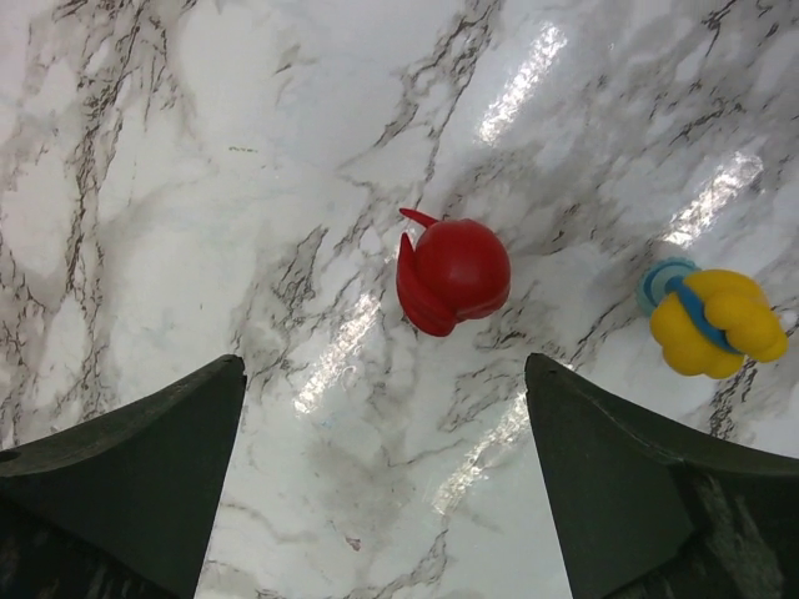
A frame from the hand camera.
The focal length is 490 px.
**Question:** Let's figure out how wide the small red toy is. Answer in centimeters.
**Answer:** 3.5 centimeters.

**Question:** What's the camera depth reading for the small red toy? Answer in centimeters.
**Answer:** 14.7 centimeters.

**Question:** What's the camera's distance to the small figurine near [712, 317]? Answer in centimeters.
**Answer:** 12.9 centimeters.

